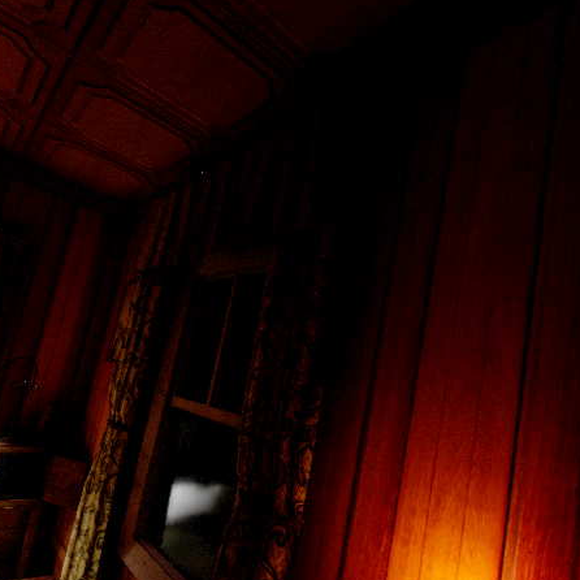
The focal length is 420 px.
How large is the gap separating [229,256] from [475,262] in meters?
1.35

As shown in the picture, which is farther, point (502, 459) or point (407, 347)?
point (407, 347)

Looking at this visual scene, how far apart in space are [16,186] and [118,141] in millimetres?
1185

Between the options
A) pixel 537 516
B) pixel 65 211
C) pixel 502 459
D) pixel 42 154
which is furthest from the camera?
pixel 65 211

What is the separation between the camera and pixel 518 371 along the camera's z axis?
920mm

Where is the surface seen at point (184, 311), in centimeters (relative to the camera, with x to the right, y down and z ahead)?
(-59, 14, 246)

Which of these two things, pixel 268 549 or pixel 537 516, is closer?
pixel 537 516

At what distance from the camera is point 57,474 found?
3.02 m

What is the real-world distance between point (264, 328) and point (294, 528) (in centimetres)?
66

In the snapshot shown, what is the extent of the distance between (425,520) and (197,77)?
2.04m

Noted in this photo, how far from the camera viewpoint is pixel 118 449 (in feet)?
7.65

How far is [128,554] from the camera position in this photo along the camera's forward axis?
211 cm

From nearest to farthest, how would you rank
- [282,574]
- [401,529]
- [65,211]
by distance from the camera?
1. [401,529]
2. [282,574]
3. [65,211]

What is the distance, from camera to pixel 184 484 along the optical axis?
2032 millimetres

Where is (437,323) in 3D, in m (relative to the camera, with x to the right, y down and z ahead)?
(0.42, 0.10, 1.14)

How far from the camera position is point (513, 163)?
111cm

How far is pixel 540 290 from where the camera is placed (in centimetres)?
94

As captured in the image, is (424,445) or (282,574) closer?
(424,445)

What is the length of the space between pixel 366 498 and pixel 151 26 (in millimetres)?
1946

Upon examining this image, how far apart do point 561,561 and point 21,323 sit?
12.2 feet

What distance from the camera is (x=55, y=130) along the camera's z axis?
9.54 ft

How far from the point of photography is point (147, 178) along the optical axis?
3283mm

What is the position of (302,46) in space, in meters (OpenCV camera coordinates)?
(0.06, -0.93, 1.74)
